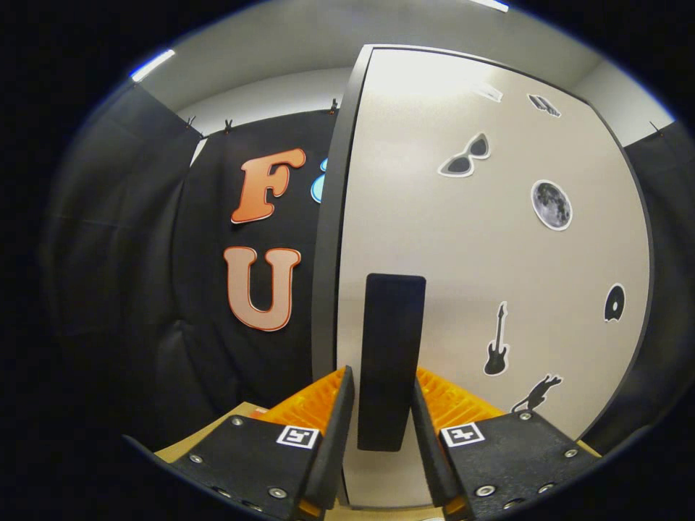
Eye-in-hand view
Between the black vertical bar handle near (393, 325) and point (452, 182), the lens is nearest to the black vertical bar handle near (393, 325).
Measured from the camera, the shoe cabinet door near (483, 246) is 146mm away.
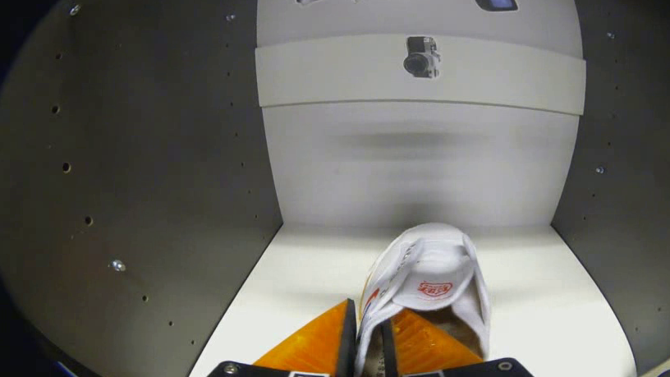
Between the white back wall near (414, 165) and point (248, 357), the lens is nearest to point (248, 357).
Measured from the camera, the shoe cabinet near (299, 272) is 249mm away.
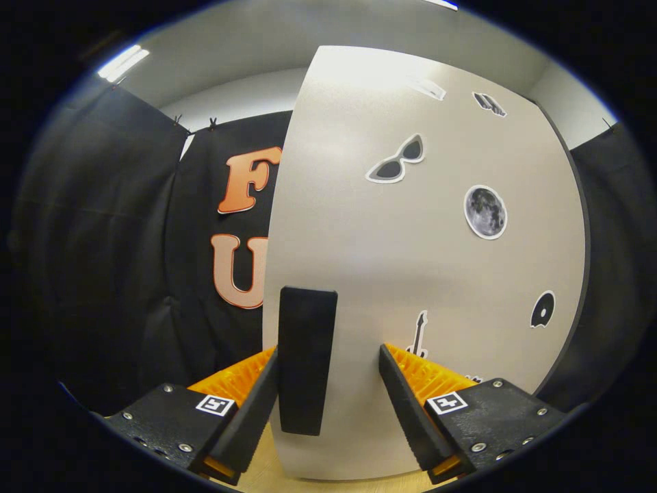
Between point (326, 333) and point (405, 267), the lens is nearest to point (326, 333).
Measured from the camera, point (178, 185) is 757mm away.
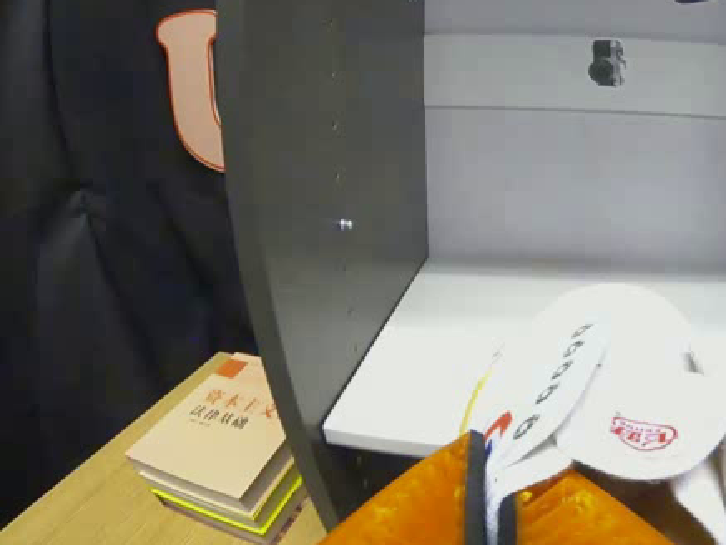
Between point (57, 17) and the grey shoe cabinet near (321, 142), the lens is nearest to the grey shoe cabinet near (321, 142).
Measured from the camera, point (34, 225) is 877mm away.
